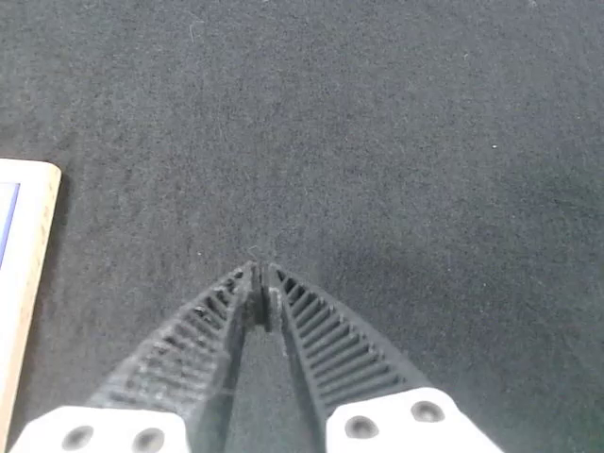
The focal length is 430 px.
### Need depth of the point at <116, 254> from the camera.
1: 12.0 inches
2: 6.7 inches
2

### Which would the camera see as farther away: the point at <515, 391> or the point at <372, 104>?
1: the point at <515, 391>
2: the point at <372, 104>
2

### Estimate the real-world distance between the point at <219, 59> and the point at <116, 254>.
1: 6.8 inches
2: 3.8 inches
2

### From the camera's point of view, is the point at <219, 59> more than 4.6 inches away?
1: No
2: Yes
2

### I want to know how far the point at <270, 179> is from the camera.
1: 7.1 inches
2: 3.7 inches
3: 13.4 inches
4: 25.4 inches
1

